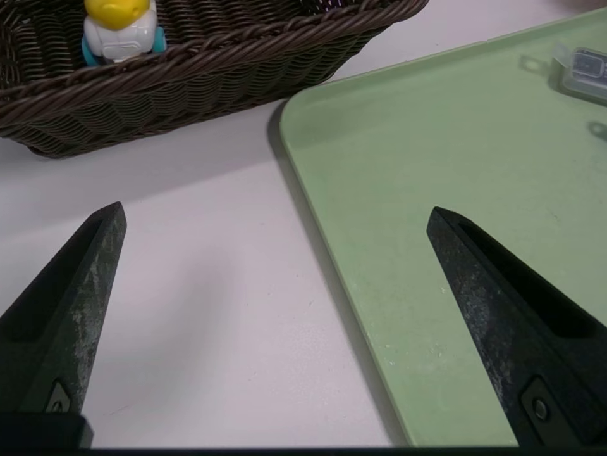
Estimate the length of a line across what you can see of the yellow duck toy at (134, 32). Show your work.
Real size ≈ 5.3 cm
Endpoints: (84, 32), (163, 32)
Apparent size = 163 − 84 = 79 px
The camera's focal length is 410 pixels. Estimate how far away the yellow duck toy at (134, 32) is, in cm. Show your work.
Distance from the camera = focal length × real size ÷ apparent size = 410 × 5.3 ÷ 79 = 27.5 cm
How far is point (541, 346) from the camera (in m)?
0.075
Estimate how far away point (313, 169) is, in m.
0.286
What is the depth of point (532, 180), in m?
0.283
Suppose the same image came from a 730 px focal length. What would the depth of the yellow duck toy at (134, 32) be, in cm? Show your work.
Distance from the camera = focal length × real size ÷ apparent size = 730 × 5.3 ÷ 79 = 49.0 cm
